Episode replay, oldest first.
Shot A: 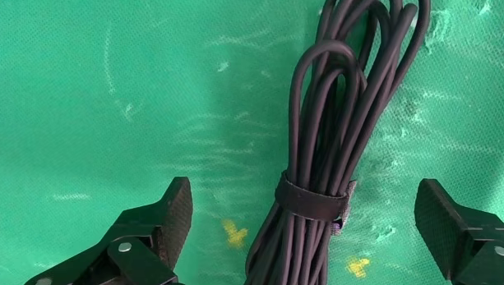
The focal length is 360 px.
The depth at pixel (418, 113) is 15.6 centimetres.
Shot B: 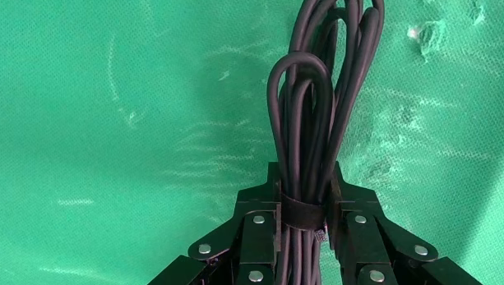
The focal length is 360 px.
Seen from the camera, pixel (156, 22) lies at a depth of 16.8 centimetres.
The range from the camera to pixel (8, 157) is 18.9 centimetres.
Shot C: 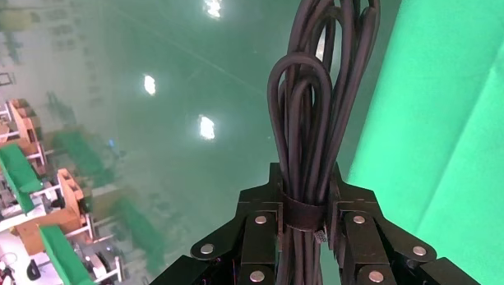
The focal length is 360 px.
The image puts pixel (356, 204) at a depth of 12.8 centimetres.
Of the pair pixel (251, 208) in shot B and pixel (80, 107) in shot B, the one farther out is pixel (80, 107) in shot B.
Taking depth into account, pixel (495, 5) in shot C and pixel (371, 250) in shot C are 33.2 centimetres apart.
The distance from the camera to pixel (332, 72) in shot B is 15.6 centimetres.
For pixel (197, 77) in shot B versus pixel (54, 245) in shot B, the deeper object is pixel (54, 245) in shot B.
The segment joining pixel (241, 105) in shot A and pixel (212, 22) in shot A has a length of 3.7 centimetres.
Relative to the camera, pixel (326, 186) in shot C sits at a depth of 14.0 centimetres.
